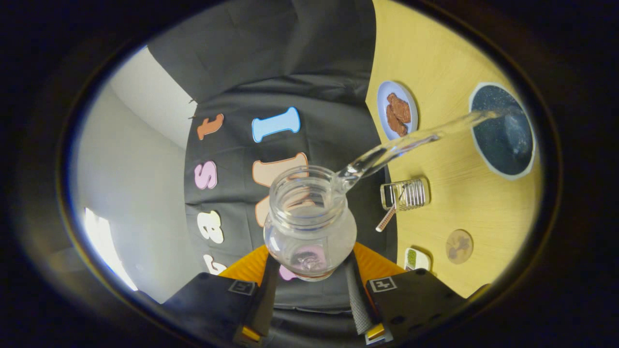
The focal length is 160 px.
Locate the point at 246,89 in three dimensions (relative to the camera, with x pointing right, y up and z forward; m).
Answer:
(-0.500, 0.770, 0.917)

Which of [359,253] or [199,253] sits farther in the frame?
[199,253]

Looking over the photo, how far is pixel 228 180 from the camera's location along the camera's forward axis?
2.675 feet

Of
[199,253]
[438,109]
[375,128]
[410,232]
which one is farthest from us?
[199,253]

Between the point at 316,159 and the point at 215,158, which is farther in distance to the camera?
the point at 215,158

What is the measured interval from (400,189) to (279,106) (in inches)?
33.31

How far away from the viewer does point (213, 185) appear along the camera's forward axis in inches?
33.01

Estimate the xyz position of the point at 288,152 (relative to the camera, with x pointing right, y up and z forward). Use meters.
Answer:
(-0.126, 0.155, 0.772)

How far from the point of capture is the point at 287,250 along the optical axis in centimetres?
9.2

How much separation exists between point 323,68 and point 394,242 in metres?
1.17

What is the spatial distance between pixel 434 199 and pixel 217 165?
3.464ft

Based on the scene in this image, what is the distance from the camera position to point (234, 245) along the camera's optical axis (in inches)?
29.25

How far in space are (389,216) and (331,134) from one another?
1.896 ft

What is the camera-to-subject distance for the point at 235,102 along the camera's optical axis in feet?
2.99

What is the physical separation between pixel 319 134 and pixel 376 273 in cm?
75.5

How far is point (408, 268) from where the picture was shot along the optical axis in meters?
0.33

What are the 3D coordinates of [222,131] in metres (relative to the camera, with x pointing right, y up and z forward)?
(-0.624, 0.382, 0.906)

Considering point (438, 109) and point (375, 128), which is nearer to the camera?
point (438, 109)

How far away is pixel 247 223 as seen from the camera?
0.74 meters

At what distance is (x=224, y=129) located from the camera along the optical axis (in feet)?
2.96

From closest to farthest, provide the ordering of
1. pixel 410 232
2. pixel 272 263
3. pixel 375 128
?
pixel 272 263 → pixel 410 232 → pixel 375 128

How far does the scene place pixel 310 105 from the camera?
781 millimetres

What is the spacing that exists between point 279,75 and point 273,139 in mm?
566
